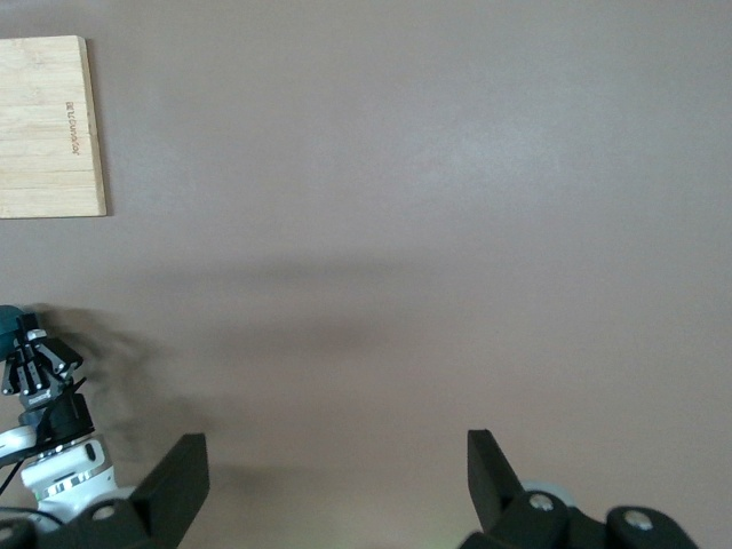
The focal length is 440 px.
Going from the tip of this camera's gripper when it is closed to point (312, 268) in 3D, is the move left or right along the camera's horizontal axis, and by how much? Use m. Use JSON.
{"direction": "left", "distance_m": 0.067}

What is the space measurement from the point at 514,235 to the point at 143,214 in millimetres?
516

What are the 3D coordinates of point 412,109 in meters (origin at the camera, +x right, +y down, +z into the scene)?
(0.056, -0.215, 0.569)

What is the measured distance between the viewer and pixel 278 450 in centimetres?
67.5

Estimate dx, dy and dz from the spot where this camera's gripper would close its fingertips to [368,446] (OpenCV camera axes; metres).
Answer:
(0.011, 0.195, 0.496)

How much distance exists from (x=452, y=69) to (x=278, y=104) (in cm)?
22.9

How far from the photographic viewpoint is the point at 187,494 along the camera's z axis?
0.132 metres

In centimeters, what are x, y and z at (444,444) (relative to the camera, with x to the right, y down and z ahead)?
(11.1, 24.7, 64.7)

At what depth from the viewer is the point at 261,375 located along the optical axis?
65.5 centimetres

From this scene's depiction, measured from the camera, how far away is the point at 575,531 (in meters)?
0.099

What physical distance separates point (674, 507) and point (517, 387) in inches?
11.43

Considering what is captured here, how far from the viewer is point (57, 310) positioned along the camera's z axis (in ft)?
2.190

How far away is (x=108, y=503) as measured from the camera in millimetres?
106

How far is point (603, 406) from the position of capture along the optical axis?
0.615 m

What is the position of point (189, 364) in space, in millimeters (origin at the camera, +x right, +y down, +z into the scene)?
(-270, 132, 663)

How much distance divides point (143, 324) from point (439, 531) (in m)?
0.549

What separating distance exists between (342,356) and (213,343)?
7.62 inches

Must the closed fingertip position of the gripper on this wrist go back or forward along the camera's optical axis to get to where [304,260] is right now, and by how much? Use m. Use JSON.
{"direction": "forward", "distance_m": 0.454}

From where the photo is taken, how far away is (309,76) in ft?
1.880

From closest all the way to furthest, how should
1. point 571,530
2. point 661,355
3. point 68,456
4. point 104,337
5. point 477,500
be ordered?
point 571,530, point 477,500, point 68,456, point 661,355, point 104,337

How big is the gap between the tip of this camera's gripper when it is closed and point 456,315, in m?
0.467

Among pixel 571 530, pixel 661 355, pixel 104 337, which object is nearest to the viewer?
pixel 571 530

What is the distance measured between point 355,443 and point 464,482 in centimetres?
17.3

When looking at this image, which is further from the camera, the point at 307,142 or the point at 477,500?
the point at 307,142

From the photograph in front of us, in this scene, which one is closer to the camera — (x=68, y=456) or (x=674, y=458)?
(x=68, y=456)

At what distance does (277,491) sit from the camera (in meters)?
0.688

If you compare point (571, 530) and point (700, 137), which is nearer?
point (571, 530)
